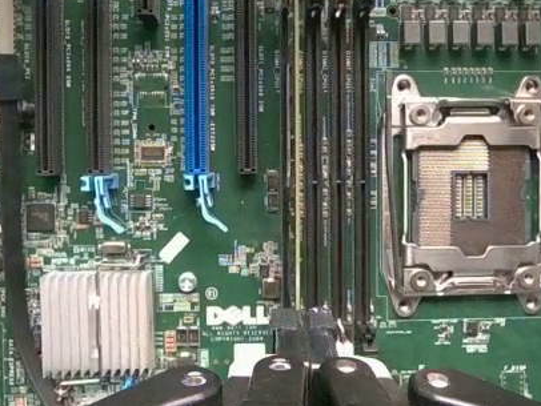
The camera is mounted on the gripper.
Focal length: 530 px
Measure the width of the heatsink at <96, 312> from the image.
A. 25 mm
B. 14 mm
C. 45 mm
C
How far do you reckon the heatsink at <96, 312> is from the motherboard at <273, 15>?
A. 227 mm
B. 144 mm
B
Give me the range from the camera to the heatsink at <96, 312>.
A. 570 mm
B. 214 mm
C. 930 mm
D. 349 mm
B
